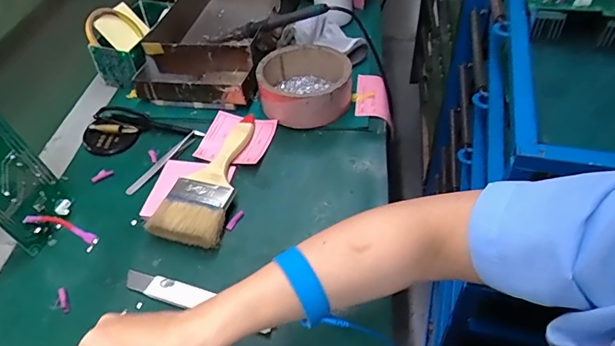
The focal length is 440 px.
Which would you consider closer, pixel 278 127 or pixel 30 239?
pixel 30 239

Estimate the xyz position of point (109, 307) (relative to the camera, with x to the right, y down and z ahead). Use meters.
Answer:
(-0.186, 0.126, 0.416)

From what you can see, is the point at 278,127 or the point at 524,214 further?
the point at 278,127

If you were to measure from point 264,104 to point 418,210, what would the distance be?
299mm

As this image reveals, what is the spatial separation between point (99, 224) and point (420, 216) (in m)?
0.35

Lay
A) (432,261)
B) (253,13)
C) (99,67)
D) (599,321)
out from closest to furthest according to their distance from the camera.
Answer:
(599,321), (432,261), (99,67), (253,13)

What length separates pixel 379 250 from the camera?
0.32 m

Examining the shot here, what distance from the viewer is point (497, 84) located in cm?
69.9

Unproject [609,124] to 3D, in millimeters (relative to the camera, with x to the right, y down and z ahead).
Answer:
(316, -51, 463)

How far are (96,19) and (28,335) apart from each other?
433 millimetres

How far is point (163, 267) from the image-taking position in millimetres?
442

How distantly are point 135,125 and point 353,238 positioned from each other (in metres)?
0.38

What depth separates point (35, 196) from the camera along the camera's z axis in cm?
46.1

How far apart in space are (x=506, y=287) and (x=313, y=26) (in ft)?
1.57

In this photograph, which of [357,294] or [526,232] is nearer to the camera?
[526,232]

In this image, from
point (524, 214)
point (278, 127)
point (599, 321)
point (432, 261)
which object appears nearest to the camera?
point (599, 321)

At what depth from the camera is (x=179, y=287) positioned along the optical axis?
42.3cm

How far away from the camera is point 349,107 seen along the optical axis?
23.52 inches

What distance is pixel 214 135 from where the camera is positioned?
56.2 cm

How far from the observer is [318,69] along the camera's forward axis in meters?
0.63

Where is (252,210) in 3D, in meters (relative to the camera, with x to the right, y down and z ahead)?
(-0.061, 0.041, 0.485)

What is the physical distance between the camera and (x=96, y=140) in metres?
0.56

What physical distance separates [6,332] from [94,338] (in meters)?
0.17
